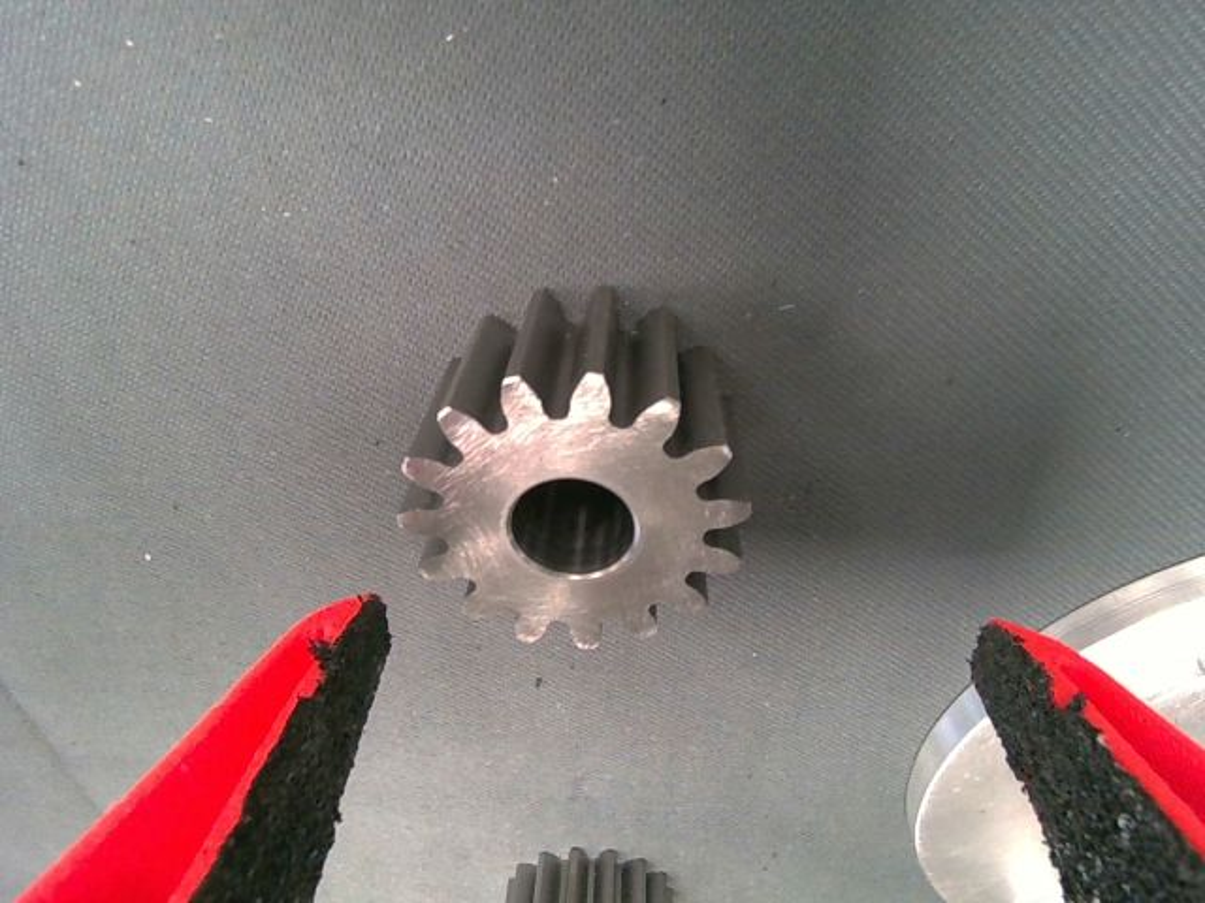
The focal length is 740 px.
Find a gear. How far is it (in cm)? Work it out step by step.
Pixel: (571, 475)
Edges: (406, 507), (727, 432)
Size in pixels = sqrt((727 - 406)^2 + (507 - 432)^2) = 330 px
Real size: about 3.8 cm
Distance = focal length * real size / size in pixels = 740 * 3.8 / 330 = 8.5 cm
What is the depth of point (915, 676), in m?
0.136
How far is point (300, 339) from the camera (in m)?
0.101
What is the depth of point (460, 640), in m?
0.135
